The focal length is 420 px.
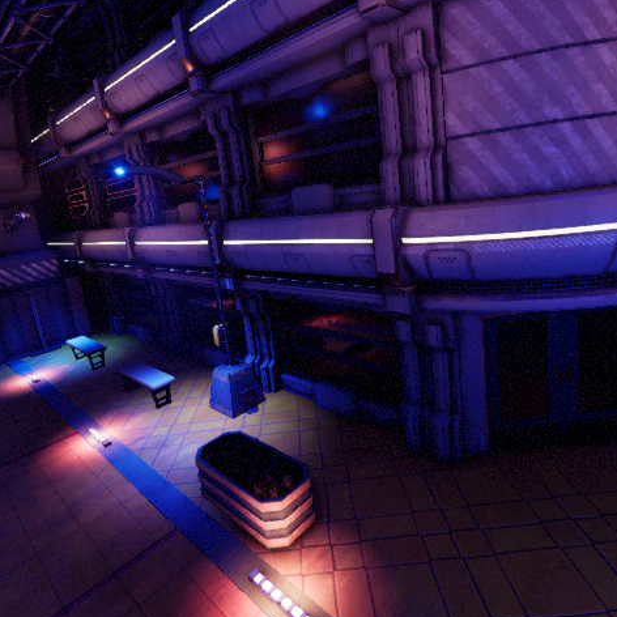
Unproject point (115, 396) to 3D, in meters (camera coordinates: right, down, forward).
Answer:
(-5.68, 2.52, 12.35)

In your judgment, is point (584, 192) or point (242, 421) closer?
point (584, 192)

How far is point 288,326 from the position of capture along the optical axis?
35.8ft

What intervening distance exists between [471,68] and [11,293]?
18258 mm

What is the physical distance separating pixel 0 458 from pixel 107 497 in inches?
150

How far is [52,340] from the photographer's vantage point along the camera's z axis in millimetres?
17600

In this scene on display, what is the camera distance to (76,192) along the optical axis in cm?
1879

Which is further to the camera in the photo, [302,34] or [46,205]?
[46,205]

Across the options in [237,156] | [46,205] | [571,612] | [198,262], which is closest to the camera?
[571,612]

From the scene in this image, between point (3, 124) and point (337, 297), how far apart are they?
50.5ft

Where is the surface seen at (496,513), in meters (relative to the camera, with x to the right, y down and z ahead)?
(2.85, 3.08, 6.88)

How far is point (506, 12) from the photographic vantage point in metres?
5.73

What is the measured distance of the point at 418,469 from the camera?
26.2ft

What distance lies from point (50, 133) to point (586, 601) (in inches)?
780

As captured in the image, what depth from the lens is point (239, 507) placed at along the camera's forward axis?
6.88 m

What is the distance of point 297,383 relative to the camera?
1103 centimetres

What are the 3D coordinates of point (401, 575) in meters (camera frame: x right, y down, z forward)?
(1.23, 3.53, 6.04)

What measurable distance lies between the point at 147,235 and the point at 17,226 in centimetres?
839

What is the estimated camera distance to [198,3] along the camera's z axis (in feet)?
29.9

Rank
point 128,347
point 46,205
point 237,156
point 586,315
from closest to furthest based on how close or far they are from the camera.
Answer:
point 586,315 → point 237,156 → point 128,347 → point 46,205

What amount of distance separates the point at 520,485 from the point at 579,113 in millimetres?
5890

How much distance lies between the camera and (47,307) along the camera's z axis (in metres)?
17.3

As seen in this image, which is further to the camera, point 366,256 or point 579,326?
point 579,326
